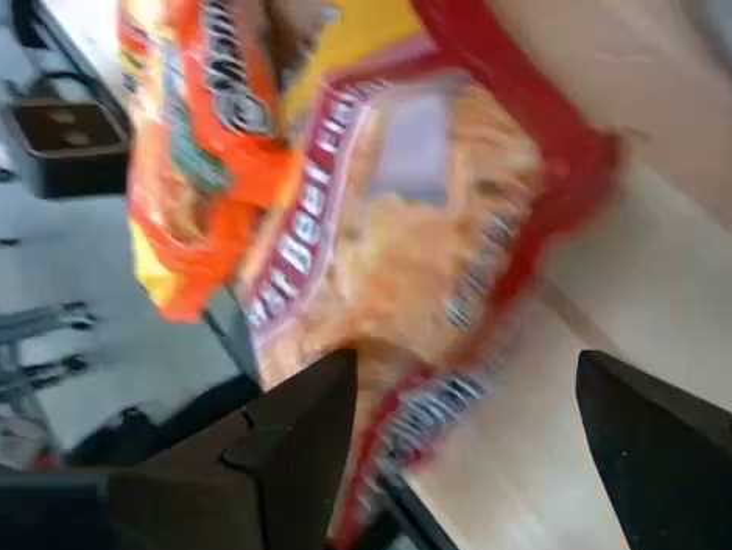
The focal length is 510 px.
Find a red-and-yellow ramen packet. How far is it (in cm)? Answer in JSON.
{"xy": [457, 164], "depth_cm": 9.1}
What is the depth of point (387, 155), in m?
0.10
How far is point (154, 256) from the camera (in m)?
0.17
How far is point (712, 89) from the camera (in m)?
0.10
